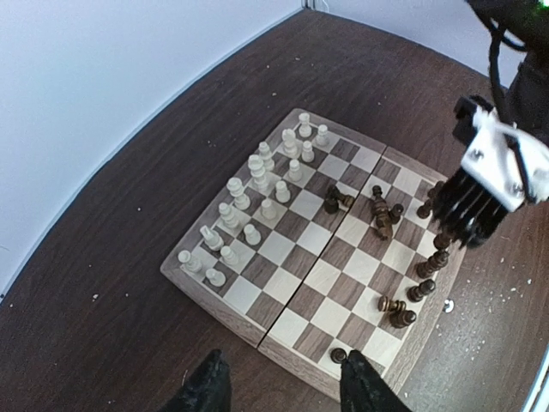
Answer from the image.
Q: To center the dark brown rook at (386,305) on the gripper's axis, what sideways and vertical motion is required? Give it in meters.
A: right 0.097 meters and down 0.098 meters
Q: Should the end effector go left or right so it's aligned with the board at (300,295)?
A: right
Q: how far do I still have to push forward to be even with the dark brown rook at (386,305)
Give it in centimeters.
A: about 13.5 centimeters
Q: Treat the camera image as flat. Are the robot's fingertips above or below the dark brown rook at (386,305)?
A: below
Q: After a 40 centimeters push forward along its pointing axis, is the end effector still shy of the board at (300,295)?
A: no
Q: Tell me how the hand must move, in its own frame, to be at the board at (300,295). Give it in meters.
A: right 0.015 meters, down 0.104 meters and forward 0.161 meters
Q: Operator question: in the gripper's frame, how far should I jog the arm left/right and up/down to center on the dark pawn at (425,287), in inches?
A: right 4.9 inches and down 2.6 inches
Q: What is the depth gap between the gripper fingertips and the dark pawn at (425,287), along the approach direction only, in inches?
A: about 4.8 inches
